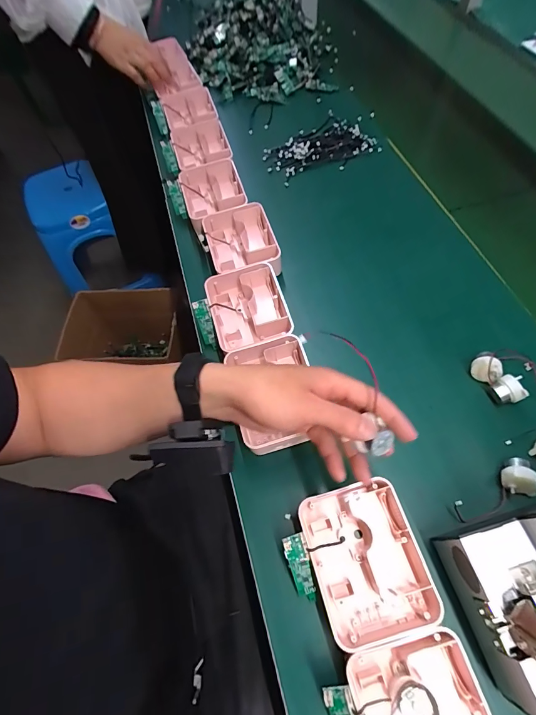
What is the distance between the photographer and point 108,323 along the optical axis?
1.194m

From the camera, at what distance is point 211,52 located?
80.3 cm

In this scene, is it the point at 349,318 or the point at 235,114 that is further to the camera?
the point at 235,114

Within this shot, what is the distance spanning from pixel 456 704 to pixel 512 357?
1.148ft

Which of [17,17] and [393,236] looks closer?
[393,236]

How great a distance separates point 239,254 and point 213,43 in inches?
23.42

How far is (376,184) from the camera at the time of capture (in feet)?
2.039

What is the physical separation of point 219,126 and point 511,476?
699 mm

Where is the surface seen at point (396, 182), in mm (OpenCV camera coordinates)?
(221, -300, 613)

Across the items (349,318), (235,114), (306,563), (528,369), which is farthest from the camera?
(235,114)

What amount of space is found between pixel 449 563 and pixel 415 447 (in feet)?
0.531

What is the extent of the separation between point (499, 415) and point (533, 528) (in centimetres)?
15.7

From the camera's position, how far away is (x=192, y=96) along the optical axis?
0.746m

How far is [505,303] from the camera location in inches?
19.41

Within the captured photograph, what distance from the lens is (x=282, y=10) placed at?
0.762 meters

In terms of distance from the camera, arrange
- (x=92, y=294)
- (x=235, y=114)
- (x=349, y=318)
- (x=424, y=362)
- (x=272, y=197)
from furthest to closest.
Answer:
(x=92, y=294)
(x=235, y=114)
(x=272, y=197)
(x=349, y=318)
(x=424, y=362)

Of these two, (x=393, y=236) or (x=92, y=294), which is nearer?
(x=393, y=236)

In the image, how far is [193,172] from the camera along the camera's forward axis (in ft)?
2.103

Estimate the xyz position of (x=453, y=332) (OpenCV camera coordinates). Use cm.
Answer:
(25.2, -3.5, 48.7)

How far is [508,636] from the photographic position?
0.276m

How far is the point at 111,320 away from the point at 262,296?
31.79 inches

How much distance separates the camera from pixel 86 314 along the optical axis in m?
1.181

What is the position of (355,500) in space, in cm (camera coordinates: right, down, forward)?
(9.6, 15.6, 39.1)
